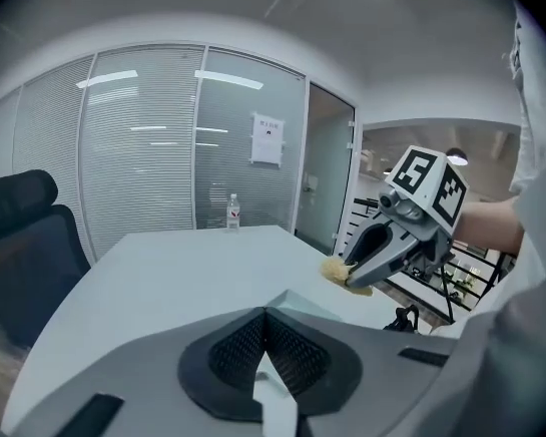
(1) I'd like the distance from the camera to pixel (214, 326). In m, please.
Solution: about 0.070 m
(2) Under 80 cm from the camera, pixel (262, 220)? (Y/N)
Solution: N
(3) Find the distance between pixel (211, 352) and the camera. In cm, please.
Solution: about 4.9 cm
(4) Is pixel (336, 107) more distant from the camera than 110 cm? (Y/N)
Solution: Y
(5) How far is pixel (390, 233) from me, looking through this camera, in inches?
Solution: about 6.5 in
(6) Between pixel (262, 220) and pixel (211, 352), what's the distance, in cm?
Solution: about 138.5 cm
